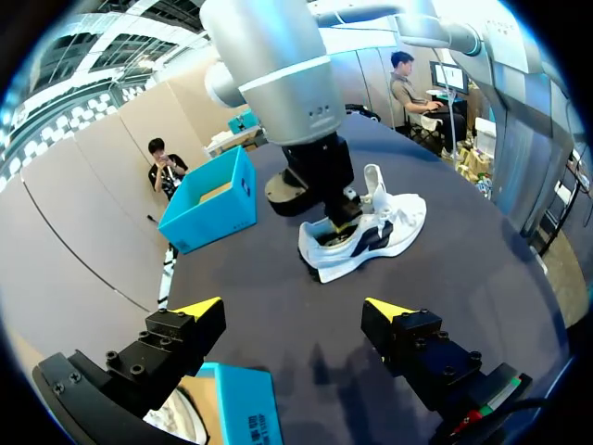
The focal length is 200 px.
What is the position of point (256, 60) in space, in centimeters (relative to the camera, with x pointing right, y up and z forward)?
(-3.1, 13.6, 11.5)

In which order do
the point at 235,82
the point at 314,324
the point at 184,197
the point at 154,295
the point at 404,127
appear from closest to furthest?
the point at 235,82 < the point at 314,324 < the point at 184,197 < the point at 154,295 < the point at 404,127

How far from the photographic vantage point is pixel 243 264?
48.4cm

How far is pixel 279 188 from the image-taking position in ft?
0.811

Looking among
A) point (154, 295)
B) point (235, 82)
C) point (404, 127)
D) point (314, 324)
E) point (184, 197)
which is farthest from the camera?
point (404, 127)

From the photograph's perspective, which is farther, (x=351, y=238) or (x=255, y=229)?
(x=255, y=229)

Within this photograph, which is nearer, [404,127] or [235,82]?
[235,82]

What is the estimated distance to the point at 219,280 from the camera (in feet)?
1.556

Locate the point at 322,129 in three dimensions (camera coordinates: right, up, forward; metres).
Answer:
(0.027, 0.093, 0.168)

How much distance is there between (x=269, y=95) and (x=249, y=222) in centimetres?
45.8

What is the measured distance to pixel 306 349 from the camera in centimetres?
29.4

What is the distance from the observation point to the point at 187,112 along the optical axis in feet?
6.774

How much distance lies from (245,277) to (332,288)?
21.3 centimetres

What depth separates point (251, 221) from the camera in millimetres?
571

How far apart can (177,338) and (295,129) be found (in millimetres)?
179

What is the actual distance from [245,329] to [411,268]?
1.166ft

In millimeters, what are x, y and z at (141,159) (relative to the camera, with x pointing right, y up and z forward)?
(-1939, 850, 1806)

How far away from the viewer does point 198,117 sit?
2.137 m

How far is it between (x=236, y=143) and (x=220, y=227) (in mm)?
2104

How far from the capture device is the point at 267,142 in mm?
1981

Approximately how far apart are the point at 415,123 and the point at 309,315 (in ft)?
8.166

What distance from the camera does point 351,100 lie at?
1.878 m

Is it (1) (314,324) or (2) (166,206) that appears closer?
(1) (314,324)
